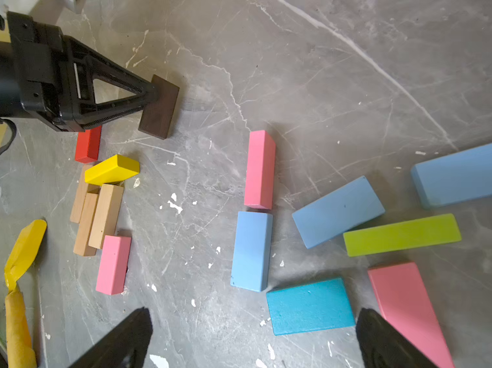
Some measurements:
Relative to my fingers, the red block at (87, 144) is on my left.
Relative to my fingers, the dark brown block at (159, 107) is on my left.
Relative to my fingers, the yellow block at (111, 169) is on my left.
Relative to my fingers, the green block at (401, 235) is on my right.
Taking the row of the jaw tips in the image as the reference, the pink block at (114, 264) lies above it.
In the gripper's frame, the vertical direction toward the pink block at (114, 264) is down.
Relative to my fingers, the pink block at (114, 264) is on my left.
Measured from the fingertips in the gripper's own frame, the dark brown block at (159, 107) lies 0.107 m to the left, 0.059 m up and 0.210 m forward.
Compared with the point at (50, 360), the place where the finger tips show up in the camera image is higher.
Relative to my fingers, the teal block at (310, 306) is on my right.
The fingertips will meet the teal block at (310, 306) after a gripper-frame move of 0.044 m to the right, 0.050 m down and 0.047 m forward.
